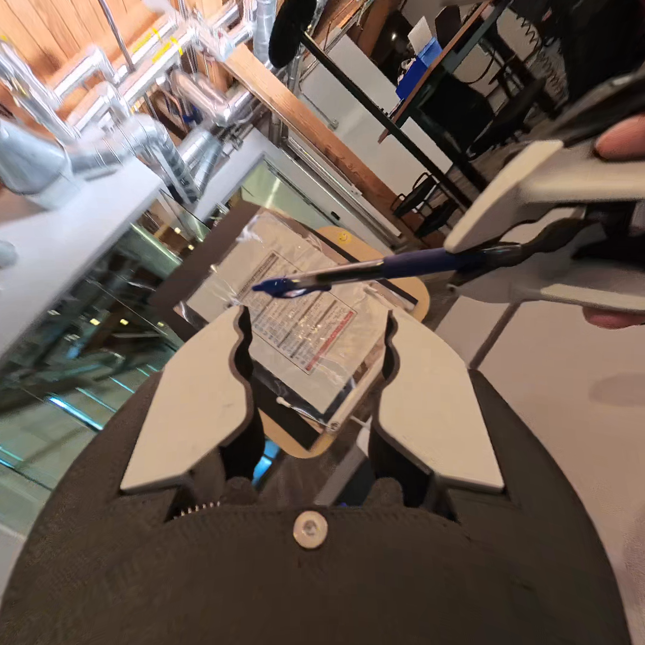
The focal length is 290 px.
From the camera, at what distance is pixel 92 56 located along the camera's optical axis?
2050 mm

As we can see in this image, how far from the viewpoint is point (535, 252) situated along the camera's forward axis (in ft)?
0.422

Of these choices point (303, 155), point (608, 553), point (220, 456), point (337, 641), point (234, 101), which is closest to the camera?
point (337, 641)

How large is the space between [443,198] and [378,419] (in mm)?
5254

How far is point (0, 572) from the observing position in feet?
6.857

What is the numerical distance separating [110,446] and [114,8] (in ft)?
12.414

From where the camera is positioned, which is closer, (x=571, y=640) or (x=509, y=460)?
(x=571, y=640)

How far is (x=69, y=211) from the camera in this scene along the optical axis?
233.4 centimetres

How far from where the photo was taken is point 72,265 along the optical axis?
7.659 ft

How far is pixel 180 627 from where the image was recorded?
0.126 ft

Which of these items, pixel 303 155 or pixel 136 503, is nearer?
pixel 136 503

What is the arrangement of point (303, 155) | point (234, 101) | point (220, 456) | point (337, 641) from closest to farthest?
point (337, 641)
point (220, 456)
point (234, 101)
point (303, 155)

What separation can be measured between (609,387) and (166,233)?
17.573ft

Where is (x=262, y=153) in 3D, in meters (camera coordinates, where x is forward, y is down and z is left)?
(3.989, -2.300, 0.813)

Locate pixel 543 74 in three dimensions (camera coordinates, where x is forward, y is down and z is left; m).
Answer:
(3.422, -2.862, -2.551)

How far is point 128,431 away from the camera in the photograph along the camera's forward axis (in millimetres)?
69

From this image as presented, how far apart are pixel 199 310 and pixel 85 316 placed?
430.2 cm

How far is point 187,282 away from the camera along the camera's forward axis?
1.710 feet

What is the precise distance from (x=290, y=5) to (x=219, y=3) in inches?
59.96

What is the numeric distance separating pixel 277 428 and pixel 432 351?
38.0 centimetres

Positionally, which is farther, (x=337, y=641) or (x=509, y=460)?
(x=509, y=460)

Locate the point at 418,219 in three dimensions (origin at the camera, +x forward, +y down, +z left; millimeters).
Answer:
(2969, -1041, -971)

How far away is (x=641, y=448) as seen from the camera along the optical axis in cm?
24.7
